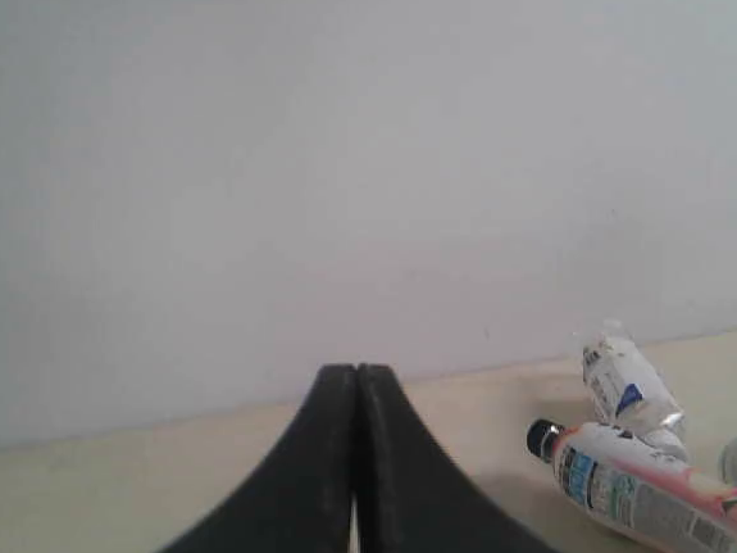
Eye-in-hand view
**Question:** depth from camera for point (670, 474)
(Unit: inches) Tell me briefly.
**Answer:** From where the picture was taken, point (670, 474) is about 16.8 inches away.

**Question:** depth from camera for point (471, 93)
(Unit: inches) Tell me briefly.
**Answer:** From where the picture was taken, point (471, 93) is about 25.6 inches away.

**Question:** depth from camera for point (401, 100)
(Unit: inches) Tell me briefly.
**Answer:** From where the picture was taken, point (401, 100) is about 25.3 inches away.

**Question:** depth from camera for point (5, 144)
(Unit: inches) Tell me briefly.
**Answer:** From where the picture was taken, point (5, 144) is about 23.5 inches away.

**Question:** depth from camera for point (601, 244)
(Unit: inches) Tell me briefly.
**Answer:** From where the picture was taken, point (601, 244) is about 28.4 inches away.

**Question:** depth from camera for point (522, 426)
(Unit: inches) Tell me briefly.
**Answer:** From where the picture was taken, point (522, 426) is about 24.3 inches away.

